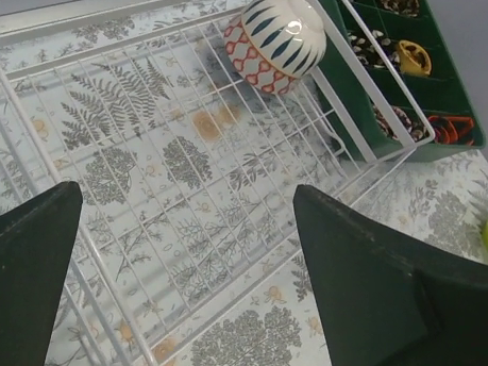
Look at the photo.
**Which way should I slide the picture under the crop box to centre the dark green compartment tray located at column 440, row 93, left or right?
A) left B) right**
A

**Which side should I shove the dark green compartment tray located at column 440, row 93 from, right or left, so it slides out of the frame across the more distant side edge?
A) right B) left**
A

